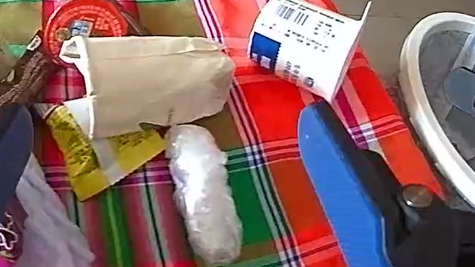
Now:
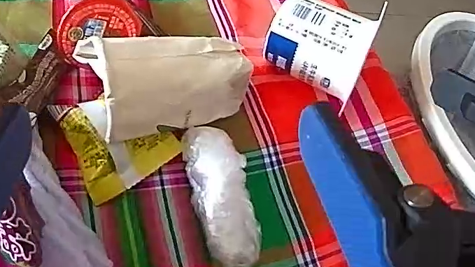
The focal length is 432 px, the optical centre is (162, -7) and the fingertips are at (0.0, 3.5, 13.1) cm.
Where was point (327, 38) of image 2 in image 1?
[310, 38]
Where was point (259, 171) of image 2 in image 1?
[242, 169]
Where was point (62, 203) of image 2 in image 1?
[47, 198]
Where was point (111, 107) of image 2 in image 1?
[93, 104]
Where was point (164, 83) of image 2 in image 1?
[147, 82]
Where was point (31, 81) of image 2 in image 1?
[19, 80]
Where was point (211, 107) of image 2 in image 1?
[194, 106]
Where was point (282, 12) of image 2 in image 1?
[265, 12]
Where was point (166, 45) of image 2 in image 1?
[150, 44]
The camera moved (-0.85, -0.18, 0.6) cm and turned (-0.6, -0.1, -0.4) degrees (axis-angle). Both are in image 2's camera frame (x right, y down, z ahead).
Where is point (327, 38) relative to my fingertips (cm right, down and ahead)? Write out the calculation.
In image 1: (310, 38)
Lens distortion: too large to triangulate
Estimated depth ≈ 23.0 cm
Right of the camera ≈ 9.3 cm
Down from the camera ≈ 2.6 cm
From the fingertips = (right, down, depth) - fingertips = (9.3, 2.6, 23.0) - (0.0, 3.5, 13.1) = (9.3, -0.9, 9.9) cm
Between the fingers? no
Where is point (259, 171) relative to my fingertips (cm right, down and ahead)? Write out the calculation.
In image 1: (242, 169)
Lens distortion: too large to triangulate
Estimated depth ≈ 21.0 cm
Right of the camera ≈ 5.1 cm
Down from the camera ≈ 9.4 cm
From the fingertips = (right, down, depth) - fingertips = (5.1, 9.4, 21.0) - (0.0, 3.5, 13.1) = (5.1, 5.9, 7.9) cm
Between the fingers? no
